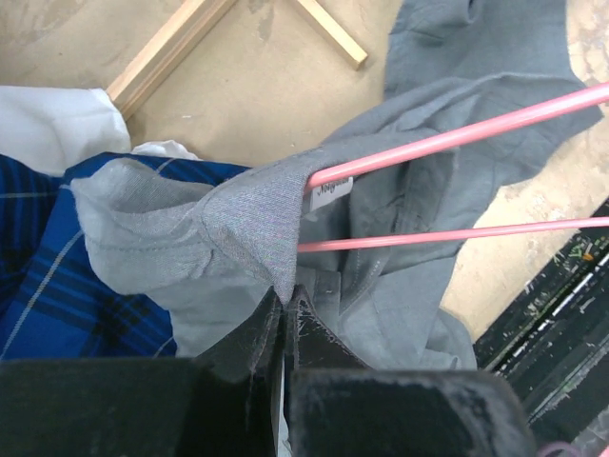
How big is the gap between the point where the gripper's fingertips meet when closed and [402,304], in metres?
0.209

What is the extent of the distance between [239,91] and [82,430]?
37.3cm

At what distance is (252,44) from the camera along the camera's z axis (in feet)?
1.184

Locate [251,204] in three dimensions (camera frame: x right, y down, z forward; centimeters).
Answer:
(-2.0, -0.9, 12.6)

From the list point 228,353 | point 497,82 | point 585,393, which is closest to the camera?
point 228,353

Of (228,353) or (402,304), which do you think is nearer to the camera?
(228,353)

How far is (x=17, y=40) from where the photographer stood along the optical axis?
362 millimetres

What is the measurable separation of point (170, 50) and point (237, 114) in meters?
0.081

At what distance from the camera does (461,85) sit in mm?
243

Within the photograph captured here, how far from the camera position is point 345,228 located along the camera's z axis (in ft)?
0.922

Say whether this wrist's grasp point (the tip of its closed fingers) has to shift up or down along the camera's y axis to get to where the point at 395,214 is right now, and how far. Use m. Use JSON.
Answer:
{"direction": "up", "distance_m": 0.039}

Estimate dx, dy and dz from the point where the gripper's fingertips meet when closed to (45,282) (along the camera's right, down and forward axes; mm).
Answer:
(-169, 9, 97)

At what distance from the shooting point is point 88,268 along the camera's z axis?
0.847ft

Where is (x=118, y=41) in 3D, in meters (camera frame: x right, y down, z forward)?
(-0.189, -0.188, 0.361)

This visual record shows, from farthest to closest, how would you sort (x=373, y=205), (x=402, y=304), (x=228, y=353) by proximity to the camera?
(x=402, y=304)
(x=373, y=205)
(x=228, y=353)

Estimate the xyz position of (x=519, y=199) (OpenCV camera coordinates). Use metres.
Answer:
(0.213, -0.033, 0.373)

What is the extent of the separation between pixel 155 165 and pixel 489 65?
320 mm

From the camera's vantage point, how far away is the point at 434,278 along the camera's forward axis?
13.35 inches

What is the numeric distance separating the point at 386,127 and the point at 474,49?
7.74 inches

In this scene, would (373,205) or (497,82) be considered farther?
(373,205)

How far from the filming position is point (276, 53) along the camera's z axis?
0.361 m

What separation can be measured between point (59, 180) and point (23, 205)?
44 millimetres

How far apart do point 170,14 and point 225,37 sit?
0.192ft

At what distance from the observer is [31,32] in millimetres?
361

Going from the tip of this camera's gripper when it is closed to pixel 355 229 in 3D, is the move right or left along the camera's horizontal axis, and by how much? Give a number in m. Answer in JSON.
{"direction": "right", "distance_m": 0.043}

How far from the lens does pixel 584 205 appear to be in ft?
1.226

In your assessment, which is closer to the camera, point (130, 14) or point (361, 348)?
point (361, 348)
